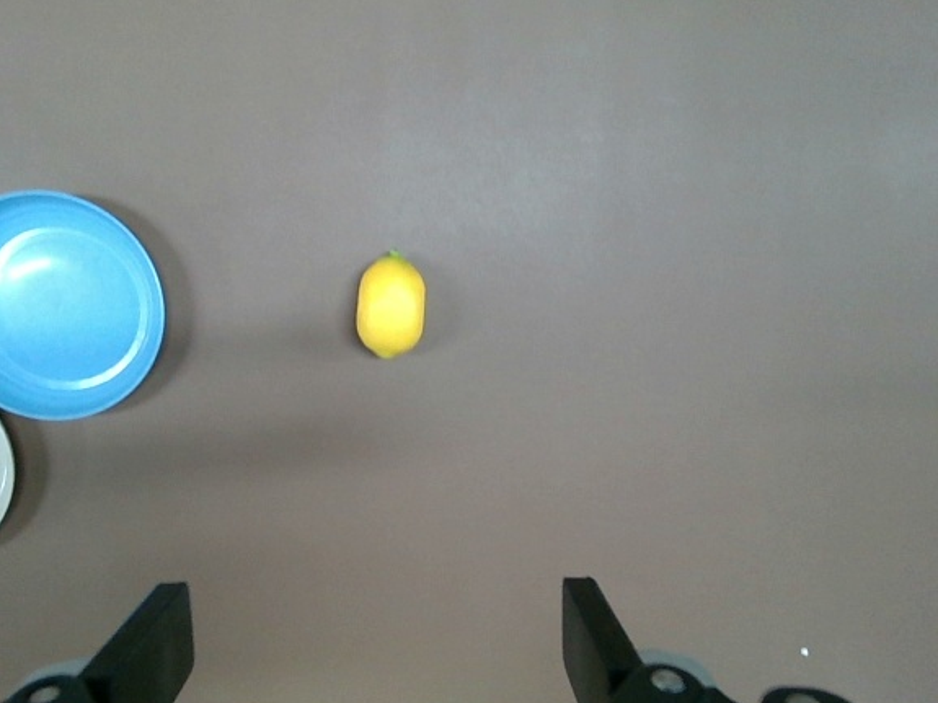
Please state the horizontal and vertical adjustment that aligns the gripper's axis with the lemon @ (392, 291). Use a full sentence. Aligning the claw with the lemon @ (392, 291) in the gripper frame takes 0.008 m to the left and 0.073 m up.
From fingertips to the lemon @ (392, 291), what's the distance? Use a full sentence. The lemon @ (392, 291) is located 0.374 m from the end effector's fingertips.
